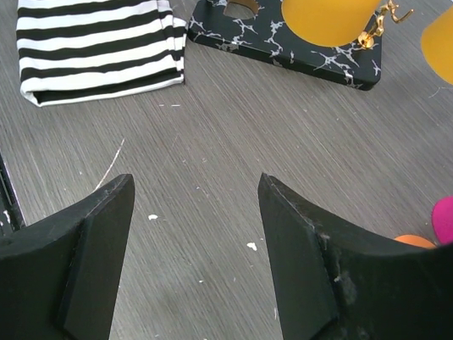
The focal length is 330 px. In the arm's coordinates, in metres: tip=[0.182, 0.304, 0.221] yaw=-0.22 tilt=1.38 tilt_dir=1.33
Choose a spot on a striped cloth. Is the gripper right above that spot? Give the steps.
Striped cloth: at (100, 36)
Spot straight below the gripper: (179, 260)
Error right in the picture ≈ -0.112 m
Error up in the picture ≈ 0.275 m
Picture right, in the arm's axes = (cos(yaw), sin(yaw)) = (cos(-0.22), sin(-0.22)) = (0.976, -0.218)
Picture up, in the arm's axes = (-sin(yaw), cos(yaw)) = (0.218, 0.976)
Move = error right × picture right + error up × picture up = -0.112 × (0.976, -0.218) + 0.275 × (0.218, 0.976) = (-0.049, 0.293) m
Goal = tip + move = (0.182, 0.304) + (-0.049, 0.293) = (0.133, 0.597) m
Length of the move = √((-0.049)² + 0.293²) = 0.297 m
Lined up (within 0.02 m)? 0.297 ≥ 0.02, so no
